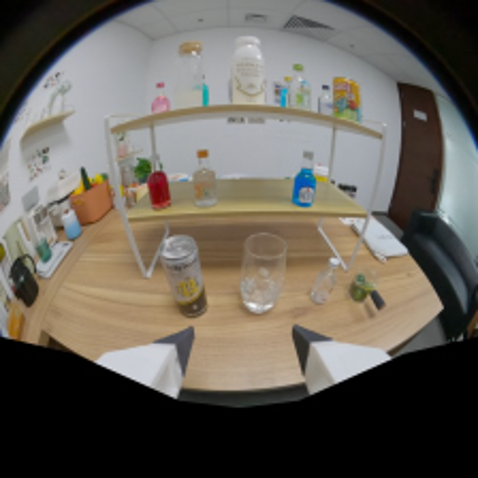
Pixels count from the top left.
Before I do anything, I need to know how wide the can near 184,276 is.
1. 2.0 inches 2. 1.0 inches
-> 1
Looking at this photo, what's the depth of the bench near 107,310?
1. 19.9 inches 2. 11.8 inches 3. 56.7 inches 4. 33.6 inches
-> 2
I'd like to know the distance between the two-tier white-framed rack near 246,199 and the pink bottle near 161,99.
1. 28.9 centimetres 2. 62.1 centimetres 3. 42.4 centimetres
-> 1
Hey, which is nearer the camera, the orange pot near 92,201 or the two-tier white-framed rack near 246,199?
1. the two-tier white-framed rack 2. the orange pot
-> 1
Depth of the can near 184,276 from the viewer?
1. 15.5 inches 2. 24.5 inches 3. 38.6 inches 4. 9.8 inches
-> 4
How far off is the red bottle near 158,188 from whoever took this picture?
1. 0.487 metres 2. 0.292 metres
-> 2
